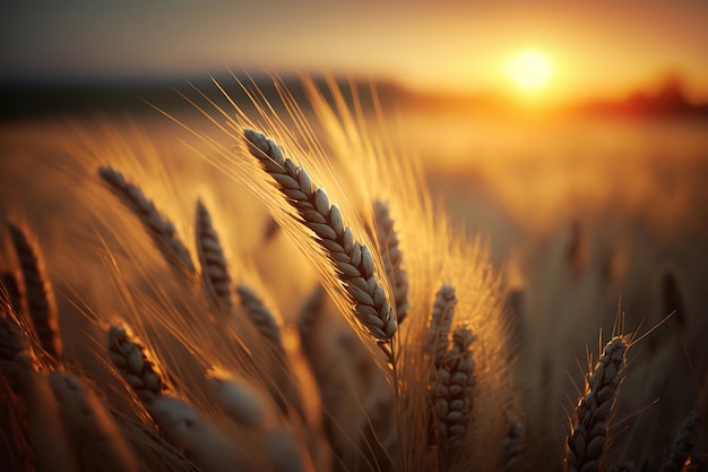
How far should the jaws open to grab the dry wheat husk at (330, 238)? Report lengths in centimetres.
approximately 1.2 cm

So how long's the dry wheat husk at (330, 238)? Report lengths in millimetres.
approximately 95 mm

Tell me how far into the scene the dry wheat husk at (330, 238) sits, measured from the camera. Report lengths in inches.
approximately 6.9 in

